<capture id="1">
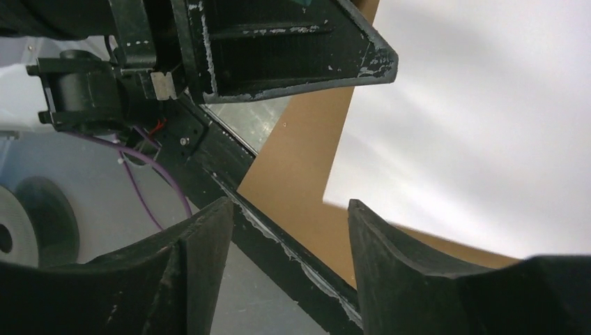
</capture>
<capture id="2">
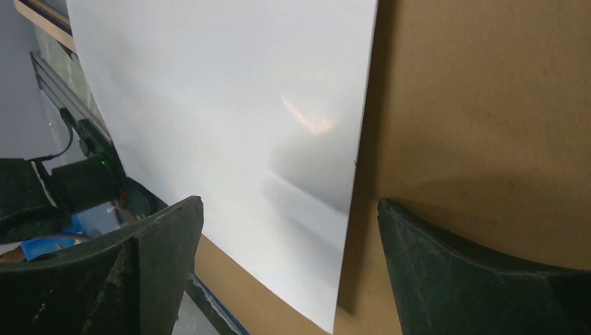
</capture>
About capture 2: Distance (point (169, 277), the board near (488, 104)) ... 132mm.
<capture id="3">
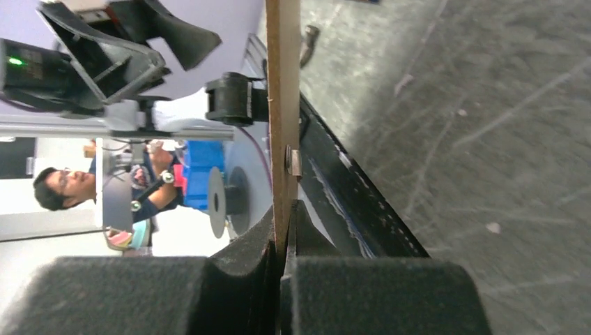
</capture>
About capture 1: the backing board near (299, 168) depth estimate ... 379mm.
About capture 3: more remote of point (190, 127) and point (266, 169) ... Point (190, 127).
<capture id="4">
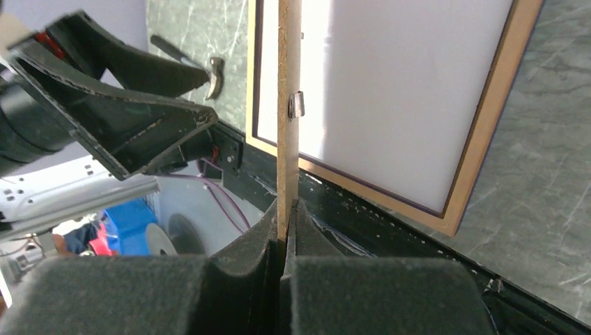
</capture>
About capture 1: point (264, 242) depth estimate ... 412mm.
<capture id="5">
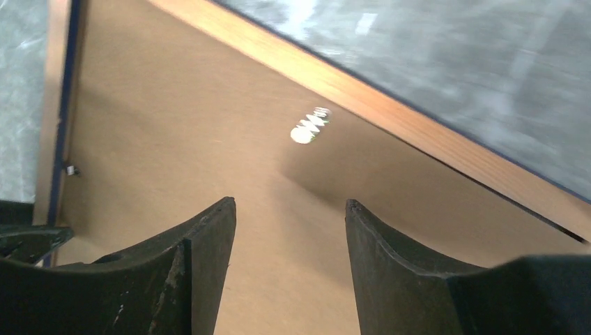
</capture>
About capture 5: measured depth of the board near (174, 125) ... 195mm.
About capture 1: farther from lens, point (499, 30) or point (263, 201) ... Point (263, 201).
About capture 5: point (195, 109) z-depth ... 187mm.
